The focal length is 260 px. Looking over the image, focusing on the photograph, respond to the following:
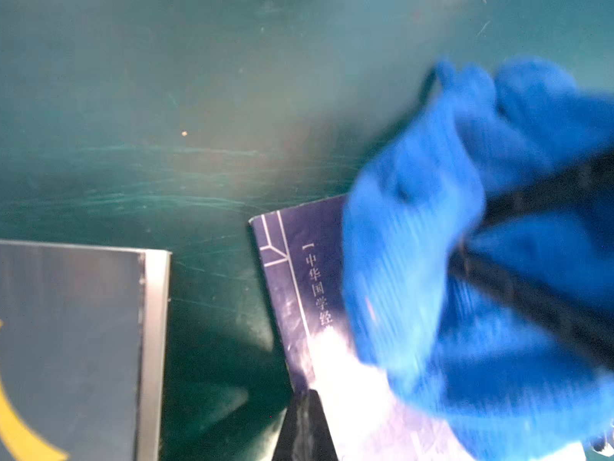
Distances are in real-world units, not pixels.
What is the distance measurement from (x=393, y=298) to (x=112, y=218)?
0.085 meters

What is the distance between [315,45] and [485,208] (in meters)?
0.082

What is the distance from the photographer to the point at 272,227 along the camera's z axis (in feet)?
0.299

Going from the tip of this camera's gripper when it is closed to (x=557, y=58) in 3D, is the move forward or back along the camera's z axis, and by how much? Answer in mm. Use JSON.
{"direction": "forward", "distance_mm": 60}

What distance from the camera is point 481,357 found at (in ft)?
0.260

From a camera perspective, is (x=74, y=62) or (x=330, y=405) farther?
(x=330, y=405)

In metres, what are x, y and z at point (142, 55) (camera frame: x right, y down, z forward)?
(-0.051, -0.050, 0.081)

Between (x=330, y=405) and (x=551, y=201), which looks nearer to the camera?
(x=551, y=201)

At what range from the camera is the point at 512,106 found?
0.093 m

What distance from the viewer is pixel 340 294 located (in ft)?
0.324

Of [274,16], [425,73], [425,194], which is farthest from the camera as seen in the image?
[425,73]

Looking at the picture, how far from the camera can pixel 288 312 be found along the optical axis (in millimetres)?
92

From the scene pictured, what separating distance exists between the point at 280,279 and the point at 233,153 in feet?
0.146

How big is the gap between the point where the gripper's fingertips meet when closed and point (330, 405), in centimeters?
1.3

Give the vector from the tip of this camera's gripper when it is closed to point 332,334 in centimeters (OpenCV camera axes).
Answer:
(1.0, -1.6, 0.4)

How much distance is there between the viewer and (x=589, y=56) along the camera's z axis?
165mm

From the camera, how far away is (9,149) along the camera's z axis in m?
0.070

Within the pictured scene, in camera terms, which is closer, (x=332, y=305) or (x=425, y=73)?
(x=332, y=305)

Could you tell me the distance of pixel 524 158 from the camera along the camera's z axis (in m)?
0.084

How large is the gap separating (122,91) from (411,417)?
0.502 ft

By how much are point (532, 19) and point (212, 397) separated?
234 millimetres

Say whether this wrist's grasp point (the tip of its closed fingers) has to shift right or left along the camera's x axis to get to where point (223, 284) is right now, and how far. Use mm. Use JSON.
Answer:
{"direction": "left", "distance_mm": 29}

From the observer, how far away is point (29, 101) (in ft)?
0.235

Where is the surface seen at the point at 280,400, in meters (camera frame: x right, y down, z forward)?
(-0.010, 0.060, 0.095)

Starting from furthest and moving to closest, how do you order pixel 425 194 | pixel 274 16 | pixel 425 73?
pixel 425 73 → pixel 274 16 → pixel 425 194

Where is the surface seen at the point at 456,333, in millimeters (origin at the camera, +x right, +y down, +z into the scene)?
(49, 32, 83)

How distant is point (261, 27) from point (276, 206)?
0.196ft
